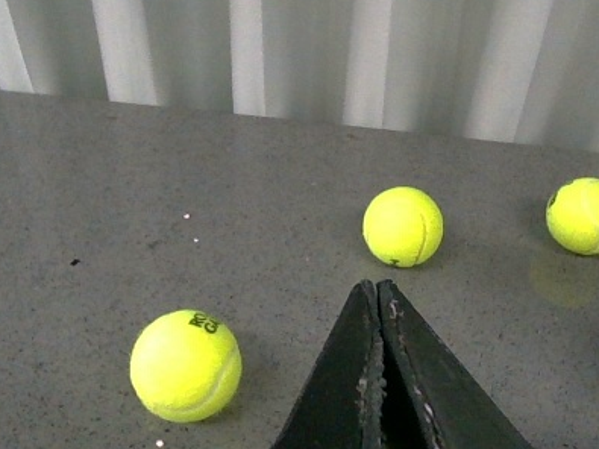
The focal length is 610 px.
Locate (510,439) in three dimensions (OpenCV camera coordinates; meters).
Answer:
(0.023, 0.024, 0.068)

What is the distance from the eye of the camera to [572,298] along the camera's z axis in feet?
1.62

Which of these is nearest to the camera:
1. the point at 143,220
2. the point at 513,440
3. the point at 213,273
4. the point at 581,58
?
the point at 513,440

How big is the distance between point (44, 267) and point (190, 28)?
33.0cm

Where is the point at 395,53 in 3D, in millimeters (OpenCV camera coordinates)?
(103, -184, 640)

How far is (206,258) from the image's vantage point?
0.51m

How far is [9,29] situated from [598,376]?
0.68m

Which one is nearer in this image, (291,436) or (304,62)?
(291,436)

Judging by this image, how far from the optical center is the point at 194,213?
55.9cm

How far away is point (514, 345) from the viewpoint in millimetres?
450

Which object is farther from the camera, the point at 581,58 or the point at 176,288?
the point at 581,58

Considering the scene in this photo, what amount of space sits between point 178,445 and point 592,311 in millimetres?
331

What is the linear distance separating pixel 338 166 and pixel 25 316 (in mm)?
335

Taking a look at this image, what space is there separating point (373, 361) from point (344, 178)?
547 millimetres

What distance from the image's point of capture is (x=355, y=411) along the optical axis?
0.233ft

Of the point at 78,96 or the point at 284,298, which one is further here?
the point at 78,96

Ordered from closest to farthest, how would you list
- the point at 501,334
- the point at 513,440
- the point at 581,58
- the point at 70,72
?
the point at 513,440, the point at 501,334, the point at 581,58, the point at 70,72

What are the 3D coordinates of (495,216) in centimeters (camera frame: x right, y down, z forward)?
(18.8, -0.8, 58.0)

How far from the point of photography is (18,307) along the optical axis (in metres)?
0.46

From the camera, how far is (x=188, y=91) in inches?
28.85

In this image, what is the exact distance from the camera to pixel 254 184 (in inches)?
23.69

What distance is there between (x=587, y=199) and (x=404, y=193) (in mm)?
161

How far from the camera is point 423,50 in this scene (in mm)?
647
